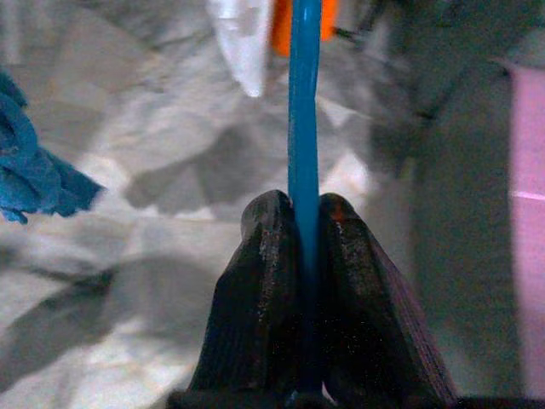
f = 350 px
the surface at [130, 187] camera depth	0.826m
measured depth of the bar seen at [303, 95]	0.080m
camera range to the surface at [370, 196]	0.921m
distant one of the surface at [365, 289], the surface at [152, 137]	the surface at [152, 137]
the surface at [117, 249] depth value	0.760m
